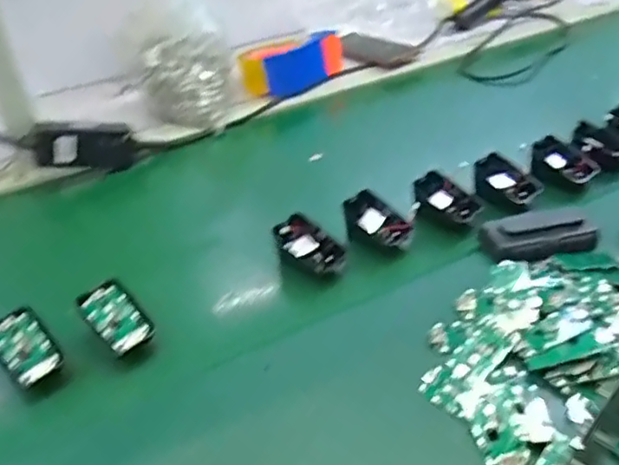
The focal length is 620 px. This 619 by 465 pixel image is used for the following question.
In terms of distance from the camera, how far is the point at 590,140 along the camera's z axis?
0.71 meters

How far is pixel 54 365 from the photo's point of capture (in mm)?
492

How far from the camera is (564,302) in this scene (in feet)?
1.70

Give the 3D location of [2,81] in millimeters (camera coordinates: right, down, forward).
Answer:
(-344, -169, 690)

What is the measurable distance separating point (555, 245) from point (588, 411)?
186 millimetres

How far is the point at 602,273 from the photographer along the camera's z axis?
0.54 metres

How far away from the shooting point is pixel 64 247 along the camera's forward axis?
2.533 feet

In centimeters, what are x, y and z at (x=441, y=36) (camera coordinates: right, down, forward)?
(24.0, -35.4, 111.9)

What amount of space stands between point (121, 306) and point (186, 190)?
1.132 feet

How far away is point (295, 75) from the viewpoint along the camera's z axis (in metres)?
0.94

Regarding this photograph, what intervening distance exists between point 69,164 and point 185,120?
0.624 ft

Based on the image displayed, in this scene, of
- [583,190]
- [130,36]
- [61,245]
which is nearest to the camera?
[583,190]

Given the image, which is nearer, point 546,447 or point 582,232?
point 546,447

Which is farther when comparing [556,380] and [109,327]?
[109,327]

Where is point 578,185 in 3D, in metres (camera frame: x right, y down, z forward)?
(0.292, -0.051, 0.668)

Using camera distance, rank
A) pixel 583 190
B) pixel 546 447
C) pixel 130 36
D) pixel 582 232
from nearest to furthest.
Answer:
pixel 546 447
pixel 582 232
pixel 583 190
pixel 130 36

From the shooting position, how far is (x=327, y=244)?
1.931ft

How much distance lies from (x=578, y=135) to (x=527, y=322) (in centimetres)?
30.1

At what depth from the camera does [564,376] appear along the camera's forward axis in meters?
0.46

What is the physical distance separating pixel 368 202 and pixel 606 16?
79.6cm

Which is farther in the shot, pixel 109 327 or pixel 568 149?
pixel 568 149

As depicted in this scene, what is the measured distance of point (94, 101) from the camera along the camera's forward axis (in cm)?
97.9

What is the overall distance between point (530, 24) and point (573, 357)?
85.4 cm
